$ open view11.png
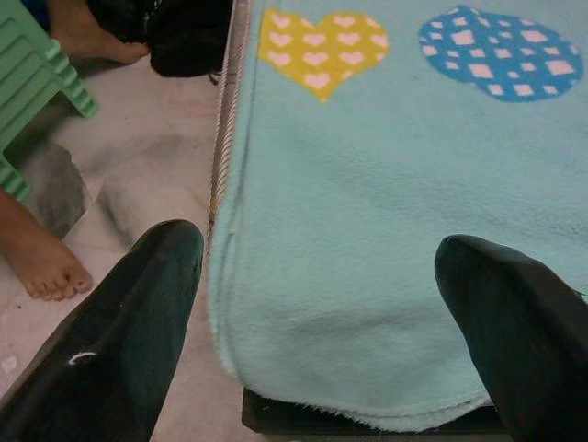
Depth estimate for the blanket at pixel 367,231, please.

21.8 cm

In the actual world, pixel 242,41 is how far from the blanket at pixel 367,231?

22.4 cm

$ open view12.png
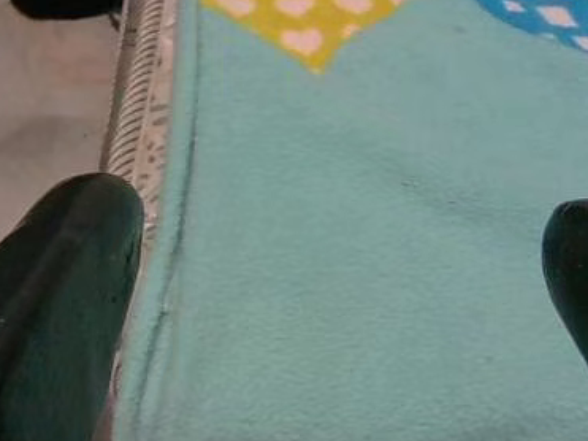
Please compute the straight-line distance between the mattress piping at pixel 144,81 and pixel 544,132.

18.4 cm

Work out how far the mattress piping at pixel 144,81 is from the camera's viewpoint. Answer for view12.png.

30.3 cm

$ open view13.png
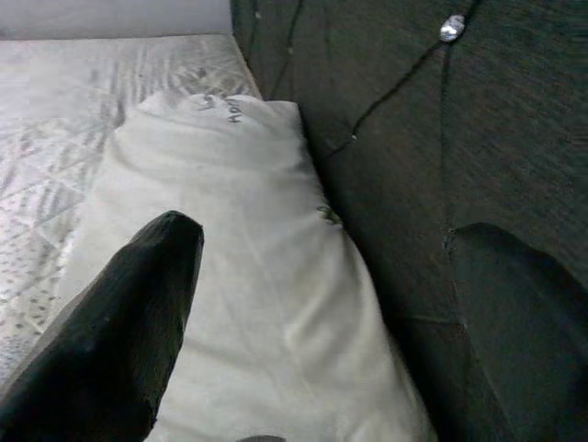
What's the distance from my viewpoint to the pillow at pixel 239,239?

34.9 cm

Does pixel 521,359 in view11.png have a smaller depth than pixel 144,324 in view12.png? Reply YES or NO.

YES

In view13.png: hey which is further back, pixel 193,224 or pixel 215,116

pixel 215,116

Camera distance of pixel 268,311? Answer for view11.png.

19.5 cm

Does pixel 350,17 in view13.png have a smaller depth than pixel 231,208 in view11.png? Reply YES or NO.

NO

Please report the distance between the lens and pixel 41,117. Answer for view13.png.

79.4 cm

